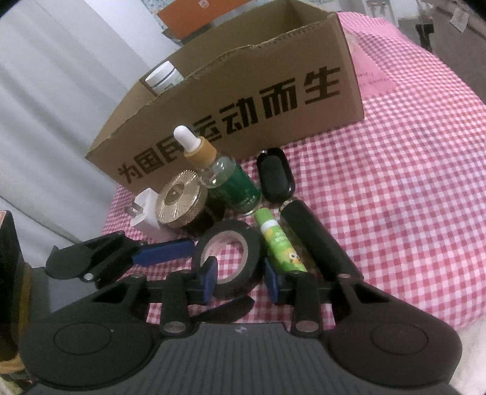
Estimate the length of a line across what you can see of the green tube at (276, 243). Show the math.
Actual size ~ 1.5 cm
Endpoints: (269, 248), (287, 237)
Size in the image = sqrt((287 - 269)**2 + (248 - 237)**2) = 21 px
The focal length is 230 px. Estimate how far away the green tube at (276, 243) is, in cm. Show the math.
Distance from the camera = focal length * actual size / size in the image = 230 * 1.5 / 21 = 16.4 cm
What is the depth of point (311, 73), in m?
0.158
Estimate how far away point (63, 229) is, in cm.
86.2
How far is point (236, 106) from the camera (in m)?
0.190
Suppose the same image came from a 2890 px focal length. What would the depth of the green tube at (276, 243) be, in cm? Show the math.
Distance from the camera = focal length * actual size / size in the image = 2890 * 1.5 / 21 = 206.4 cm
